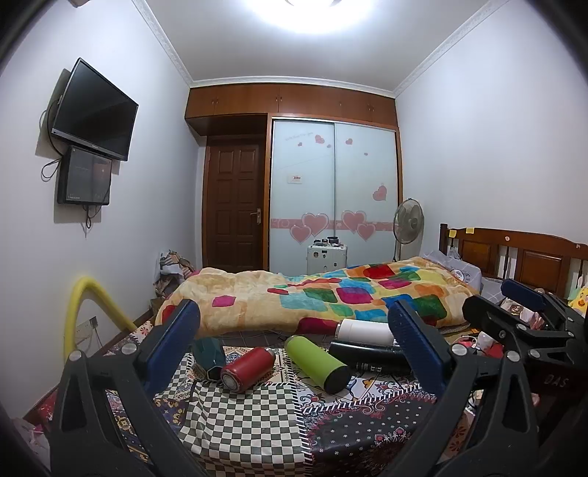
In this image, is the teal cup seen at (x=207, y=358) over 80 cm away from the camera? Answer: No.
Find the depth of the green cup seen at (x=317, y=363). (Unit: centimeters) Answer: 37.6 cm.
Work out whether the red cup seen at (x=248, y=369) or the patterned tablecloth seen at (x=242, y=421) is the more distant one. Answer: The red cup.
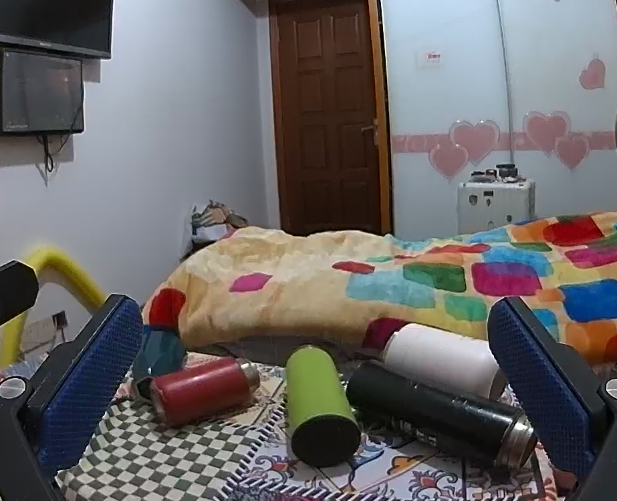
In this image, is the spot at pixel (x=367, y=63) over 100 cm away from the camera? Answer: Yes.
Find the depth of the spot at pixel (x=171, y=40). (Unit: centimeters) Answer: 191.7 cm.
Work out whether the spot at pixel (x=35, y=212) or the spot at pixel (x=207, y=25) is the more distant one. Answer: The spot at pixel (x=207, y=25).
